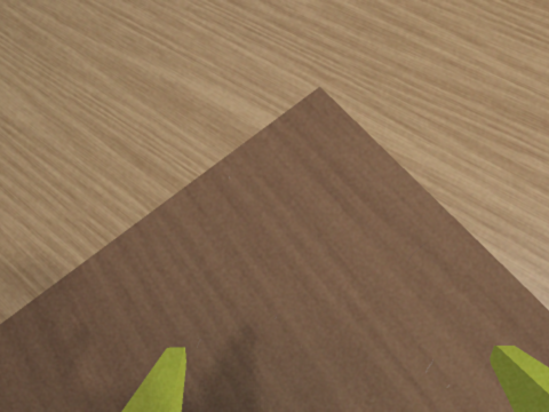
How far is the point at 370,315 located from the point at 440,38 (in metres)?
0.187

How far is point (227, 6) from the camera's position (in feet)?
1.048

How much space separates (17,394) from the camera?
24.2 cm

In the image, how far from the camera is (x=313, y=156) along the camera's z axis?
10.70 inches

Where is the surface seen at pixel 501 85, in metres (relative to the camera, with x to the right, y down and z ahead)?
(0.139, -0.074, 0.274)

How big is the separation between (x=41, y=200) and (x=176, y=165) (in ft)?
0.325

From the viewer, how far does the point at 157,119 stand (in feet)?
0.964

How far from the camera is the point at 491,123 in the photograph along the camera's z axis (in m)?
0.267

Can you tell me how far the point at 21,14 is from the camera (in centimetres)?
34.2

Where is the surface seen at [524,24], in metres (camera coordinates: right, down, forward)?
(0.159, -0.116, 0.286)

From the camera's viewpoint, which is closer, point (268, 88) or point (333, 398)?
point (333, 398)

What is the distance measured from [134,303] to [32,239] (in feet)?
0.291

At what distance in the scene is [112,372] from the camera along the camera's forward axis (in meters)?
0.241

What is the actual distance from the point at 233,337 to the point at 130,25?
0.813 ft

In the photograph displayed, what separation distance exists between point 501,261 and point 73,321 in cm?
25.0

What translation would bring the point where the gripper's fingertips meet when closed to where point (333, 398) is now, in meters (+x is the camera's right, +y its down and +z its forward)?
(0.016, 0.068, 0.129)

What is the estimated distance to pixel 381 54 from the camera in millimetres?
291

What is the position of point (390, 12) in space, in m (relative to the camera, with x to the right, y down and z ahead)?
(0.079, -0.134, 0.301)

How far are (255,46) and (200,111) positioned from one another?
6.3cm

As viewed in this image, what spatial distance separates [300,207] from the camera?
0.262 m

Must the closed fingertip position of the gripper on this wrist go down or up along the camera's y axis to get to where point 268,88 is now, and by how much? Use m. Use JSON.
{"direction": "up", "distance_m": 0.113}
